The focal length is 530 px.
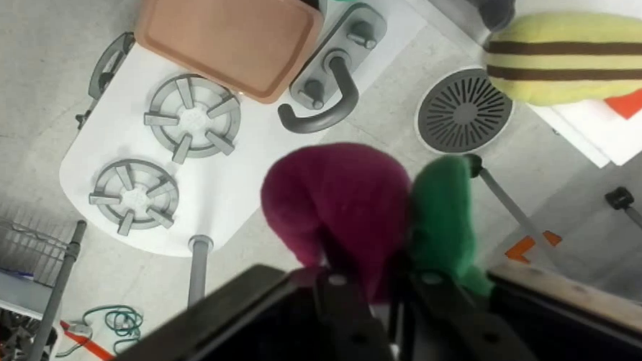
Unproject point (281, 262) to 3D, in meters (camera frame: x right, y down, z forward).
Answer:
(-0.121, 0.245, 1.565)

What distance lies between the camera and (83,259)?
1.470 metres

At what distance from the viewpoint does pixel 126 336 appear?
1670mm

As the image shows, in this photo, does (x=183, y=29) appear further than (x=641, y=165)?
No

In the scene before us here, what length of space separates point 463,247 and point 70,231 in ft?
4.778

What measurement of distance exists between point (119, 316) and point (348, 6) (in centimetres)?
130.8

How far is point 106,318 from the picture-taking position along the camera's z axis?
161.3 cm

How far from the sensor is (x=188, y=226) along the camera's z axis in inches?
34.20

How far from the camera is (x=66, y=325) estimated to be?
1.611 m

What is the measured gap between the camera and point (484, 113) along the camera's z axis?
131.7 cm

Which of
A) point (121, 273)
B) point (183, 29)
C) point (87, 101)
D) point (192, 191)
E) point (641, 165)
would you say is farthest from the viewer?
point (121, 273)

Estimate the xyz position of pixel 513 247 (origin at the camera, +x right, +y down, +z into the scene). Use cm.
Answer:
(54.0, 19.0, 155.3)

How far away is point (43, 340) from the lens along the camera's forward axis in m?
1.068

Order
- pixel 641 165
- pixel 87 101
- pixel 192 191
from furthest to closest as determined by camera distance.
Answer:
pixel 641 165
pixel 87 101
pixel 192 191

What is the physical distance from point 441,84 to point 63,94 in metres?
0.879

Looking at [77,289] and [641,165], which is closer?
[641,165]

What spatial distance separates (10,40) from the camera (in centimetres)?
111.0

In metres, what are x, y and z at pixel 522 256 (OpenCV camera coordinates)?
(0.567, 0.217, 1.555)

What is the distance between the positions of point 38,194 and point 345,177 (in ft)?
4.574

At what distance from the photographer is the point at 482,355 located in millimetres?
95

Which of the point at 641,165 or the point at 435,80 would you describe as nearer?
the point at 435,80

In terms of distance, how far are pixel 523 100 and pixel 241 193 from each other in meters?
0.577

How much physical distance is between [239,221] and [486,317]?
0.788 m
